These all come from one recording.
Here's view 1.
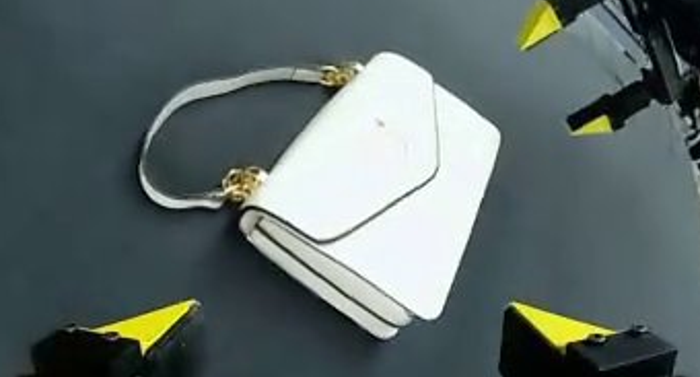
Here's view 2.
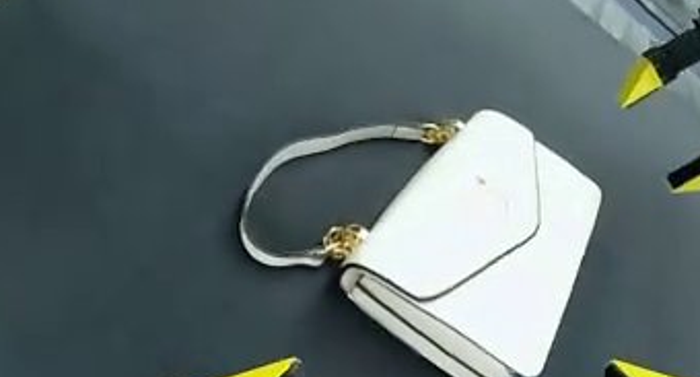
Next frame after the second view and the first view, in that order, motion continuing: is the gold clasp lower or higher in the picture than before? Higher
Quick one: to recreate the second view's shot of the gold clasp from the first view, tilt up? Yes
